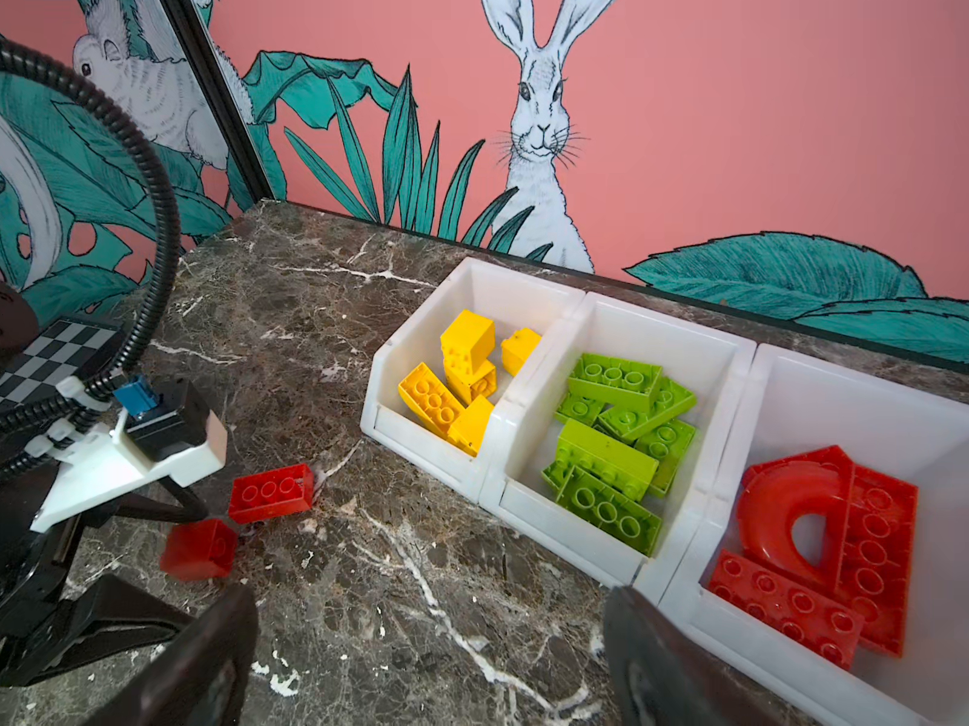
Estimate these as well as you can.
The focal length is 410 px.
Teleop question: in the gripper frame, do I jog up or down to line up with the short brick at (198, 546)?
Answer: Down.
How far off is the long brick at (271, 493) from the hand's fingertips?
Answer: Approximately 27.5 cm.
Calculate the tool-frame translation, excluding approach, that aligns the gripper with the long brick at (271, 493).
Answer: Left by 12.9 cm and down by 14.5 cm.
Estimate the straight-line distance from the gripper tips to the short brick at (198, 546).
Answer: Approximately 28.2 cm.
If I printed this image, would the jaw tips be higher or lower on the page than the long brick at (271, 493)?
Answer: Lower.
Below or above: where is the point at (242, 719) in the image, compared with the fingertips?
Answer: Below.
